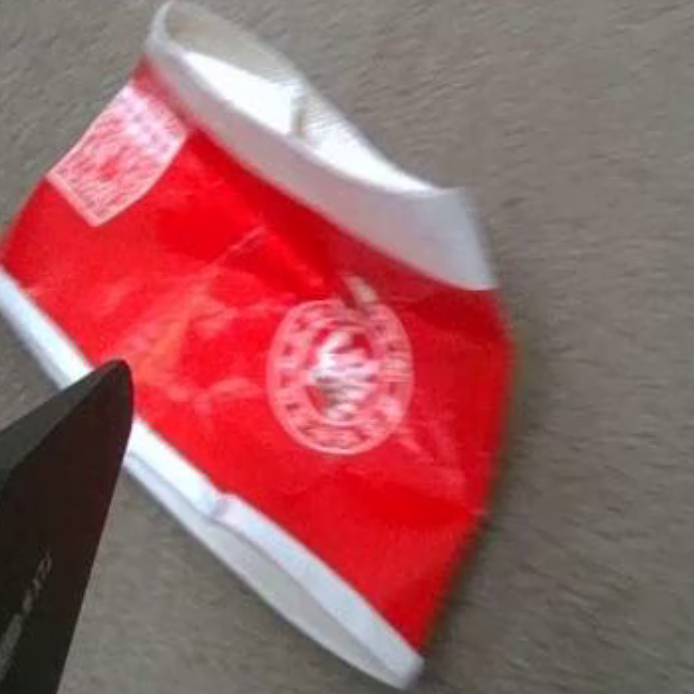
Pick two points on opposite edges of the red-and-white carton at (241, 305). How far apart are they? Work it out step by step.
Physical span ≈ 15.7 cm
Endpoints: (55, 164), (491, 495)
Span in the image = √((491 - 55)² + (495 - 164)²) = 547 px
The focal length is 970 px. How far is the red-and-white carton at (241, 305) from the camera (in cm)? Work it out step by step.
Depth = focal length · physical span / span in the image = 970 · 15.7 / 547 = 27.8 cm
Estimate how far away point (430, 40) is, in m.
0.341
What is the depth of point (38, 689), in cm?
10.4
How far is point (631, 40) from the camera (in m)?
0.338
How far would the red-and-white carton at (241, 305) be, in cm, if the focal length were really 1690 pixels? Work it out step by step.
Depth = focal length · physical span / span in the image = 1690 · 15.7 / 547 = 48.5 cm
